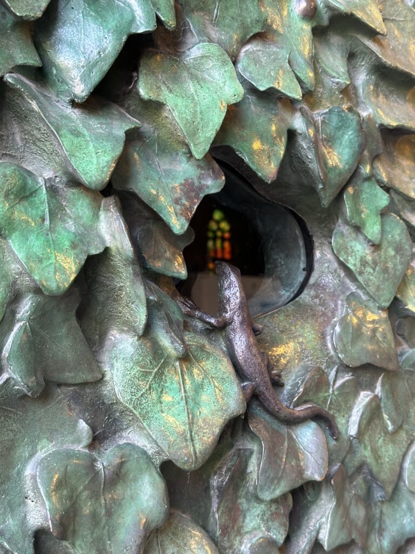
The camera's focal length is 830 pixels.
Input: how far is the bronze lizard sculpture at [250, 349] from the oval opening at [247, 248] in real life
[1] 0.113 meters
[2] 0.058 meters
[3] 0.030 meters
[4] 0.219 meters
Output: 1
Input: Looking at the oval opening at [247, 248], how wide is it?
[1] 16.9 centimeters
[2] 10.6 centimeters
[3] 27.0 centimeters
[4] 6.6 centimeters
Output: 2
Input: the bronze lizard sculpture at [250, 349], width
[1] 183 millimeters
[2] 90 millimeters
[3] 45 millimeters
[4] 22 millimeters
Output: 4
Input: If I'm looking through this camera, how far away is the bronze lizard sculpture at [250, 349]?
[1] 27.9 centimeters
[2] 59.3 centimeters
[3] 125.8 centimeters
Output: 2
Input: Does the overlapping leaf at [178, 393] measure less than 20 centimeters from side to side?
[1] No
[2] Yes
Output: 2
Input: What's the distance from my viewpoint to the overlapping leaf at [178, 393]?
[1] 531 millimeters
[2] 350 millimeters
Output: 1
